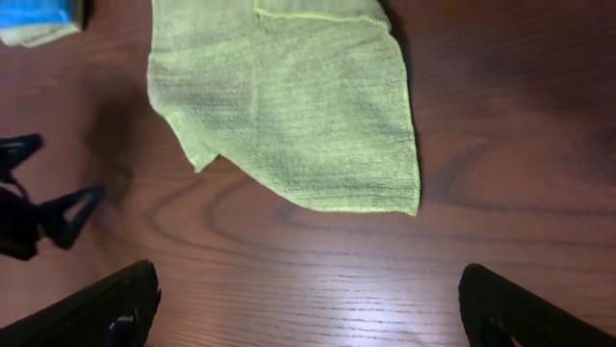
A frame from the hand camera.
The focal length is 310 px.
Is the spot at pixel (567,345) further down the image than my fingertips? Yes.
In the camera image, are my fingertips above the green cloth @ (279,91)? No.
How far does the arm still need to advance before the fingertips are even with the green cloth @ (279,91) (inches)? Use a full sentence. The forward offset of the green cloth @ (279,91) from the gripper's fingertips along the approach axis is 9.4 in.
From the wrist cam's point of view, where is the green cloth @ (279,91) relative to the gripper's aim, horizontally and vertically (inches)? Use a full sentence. The lateral and vertical move bringing the gripper in line with the green cloth @ (279,91) is 1.0 in left and 0.6 in up.
